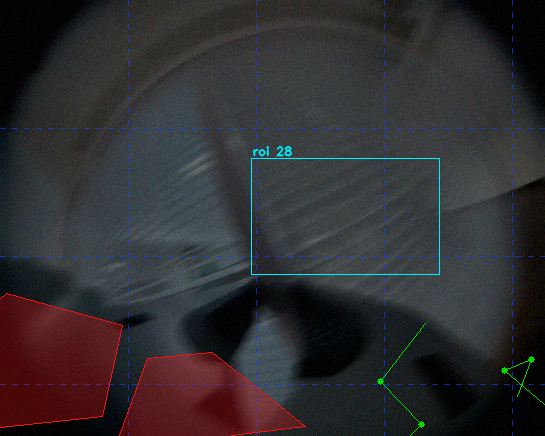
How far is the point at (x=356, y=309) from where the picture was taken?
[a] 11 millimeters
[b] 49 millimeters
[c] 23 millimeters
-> b
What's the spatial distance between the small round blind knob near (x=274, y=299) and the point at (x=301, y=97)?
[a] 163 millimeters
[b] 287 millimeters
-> b
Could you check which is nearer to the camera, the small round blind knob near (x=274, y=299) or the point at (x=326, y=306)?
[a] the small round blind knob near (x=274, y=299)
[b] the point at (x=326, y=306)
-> b
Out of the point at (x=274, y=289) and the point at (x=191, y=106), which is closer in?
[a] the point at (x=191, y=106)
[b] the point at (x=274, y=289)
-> b
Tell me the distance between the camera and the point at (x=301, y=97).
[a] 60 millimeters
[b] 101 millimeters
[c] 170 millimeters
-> c
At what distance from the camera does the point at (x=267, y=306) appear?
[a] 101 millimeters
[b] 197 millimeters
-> a
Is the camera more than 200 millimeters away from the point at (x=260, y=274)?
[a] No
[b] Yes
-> a
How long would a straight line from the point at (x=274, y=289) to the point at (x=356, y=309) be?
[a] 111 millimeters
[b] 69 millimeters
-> b
